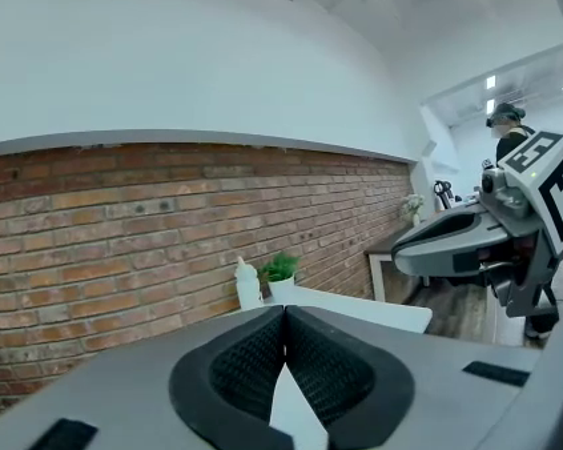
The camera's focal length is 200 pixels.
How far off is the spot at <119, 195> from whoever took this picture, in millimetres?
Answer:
592mm.
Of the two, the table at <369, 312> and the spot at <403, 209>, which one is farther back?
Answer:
The spot at <403, 209>.
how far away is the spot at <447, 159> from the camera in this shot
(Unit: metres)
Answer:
3.335m.
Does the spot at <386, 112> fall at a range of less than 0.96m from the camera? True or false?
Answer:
False.
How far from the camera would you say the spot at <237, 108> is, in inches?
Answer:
28.9in.
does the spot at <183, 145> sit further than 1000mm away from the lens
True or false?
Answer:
False.
